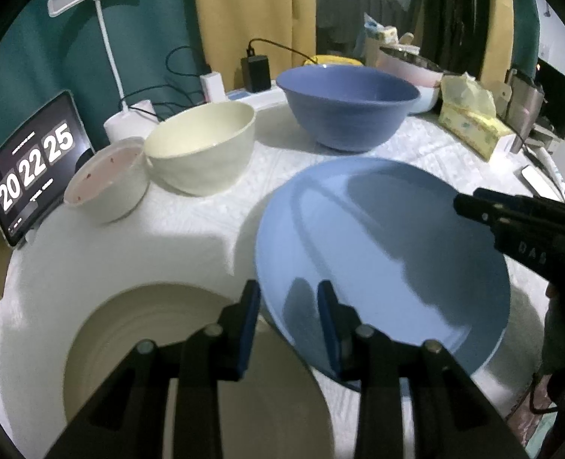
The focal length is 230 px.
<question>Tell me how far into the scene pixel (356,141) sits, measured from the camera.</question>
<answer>8.7 inches.</answer>
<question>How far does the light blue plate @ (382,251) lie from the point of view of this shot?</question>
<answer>6.2 inches.</answer>
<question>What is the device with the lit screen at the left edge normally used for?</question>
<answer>Showing the time</answer>
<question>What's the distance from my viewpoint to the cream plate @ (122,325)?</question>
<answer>5.2 inches.</answer>
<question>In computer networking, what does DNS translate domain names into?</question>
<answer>IP addresses</answer>
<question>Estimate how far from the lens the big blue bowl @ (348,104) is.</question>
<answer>6.8 inches.</answer>
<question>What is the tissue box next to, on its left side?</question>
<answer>The tissue box is next to a deep blue bowl on its left.</answer>
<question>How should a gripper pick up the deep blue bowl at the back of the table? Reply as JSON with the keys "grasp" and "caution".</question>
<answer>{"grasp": "pinch the rim from above, with one finger inside and one outside", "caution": "lift it level and avoid knocking the things around it"}</answer>
